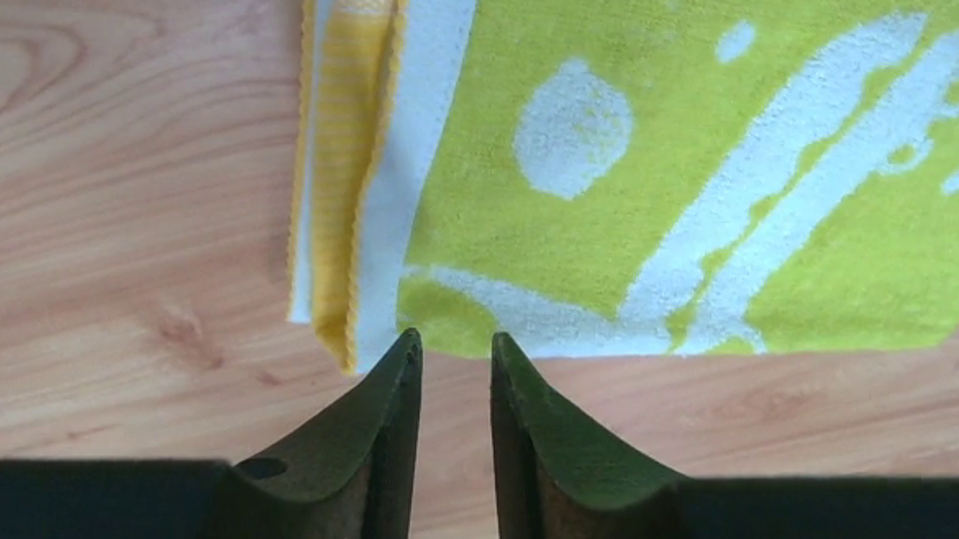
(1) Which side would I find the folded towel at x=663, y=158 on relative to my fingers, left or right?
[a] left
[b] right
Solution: b
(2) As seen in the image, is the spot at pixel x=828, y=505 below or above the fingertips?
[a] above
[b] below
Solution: b
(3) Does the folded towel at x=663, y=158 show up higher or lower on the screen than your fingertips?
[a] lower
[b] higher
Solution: b
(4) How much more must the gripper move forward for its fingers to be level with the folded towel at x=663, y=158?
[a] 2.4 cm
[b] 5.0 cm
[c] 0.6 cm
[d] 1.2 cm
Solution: b
